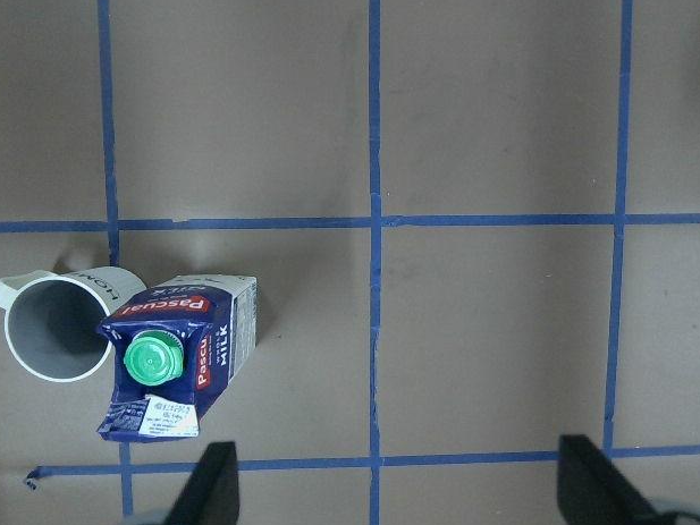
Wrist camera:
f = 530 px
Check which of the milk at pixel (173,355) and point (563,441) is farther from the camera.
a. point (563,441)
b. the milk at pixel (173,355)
b
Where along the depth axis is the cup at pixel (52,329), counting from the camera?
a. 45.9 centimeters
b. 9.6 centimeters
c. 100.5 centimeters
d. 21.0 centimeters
a
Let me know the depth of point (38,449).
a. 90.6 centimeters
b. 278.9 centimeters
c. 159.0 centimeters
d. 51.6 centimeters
d
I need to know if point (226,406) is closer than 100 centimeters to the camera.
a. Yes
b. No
a
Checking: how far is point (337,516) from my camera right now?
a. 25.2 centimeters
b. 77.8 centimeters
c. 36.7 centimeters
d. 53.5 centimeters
d
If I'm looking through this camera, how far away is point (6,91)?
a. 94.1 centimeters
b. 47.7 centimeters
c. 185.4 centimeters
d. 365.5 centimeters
b
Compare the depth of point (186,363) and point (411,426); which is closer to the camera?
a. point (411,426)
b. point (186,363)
b
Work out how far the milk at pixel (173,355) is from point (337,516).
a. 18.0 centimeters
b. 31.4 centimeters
b
